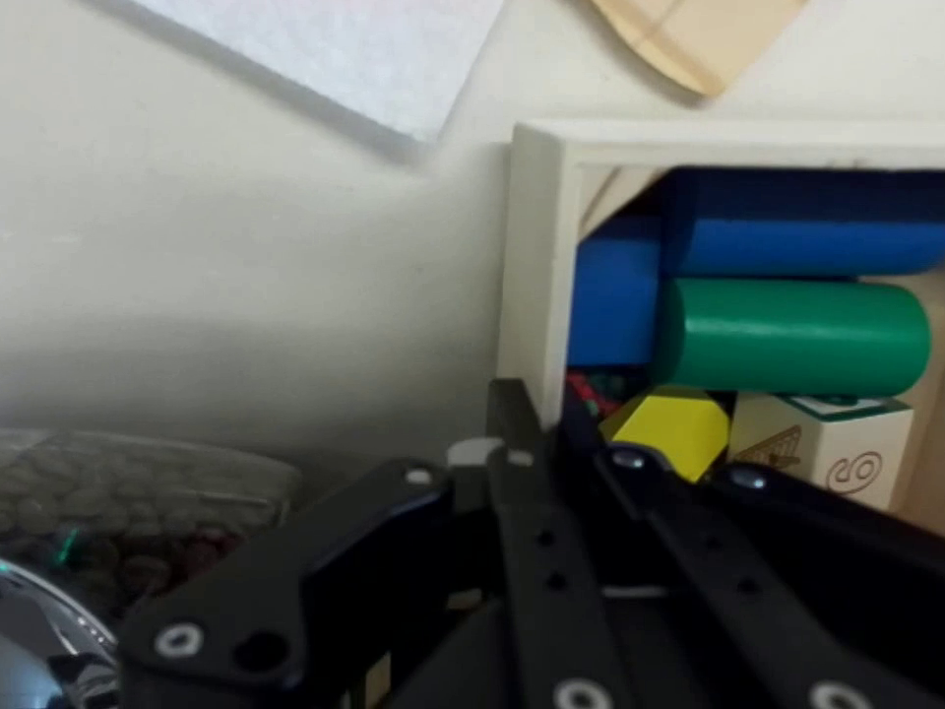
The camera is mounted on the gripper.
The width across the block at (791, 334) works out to 2.7 cm.
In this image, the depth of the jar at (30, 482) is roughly 15.8 cm.
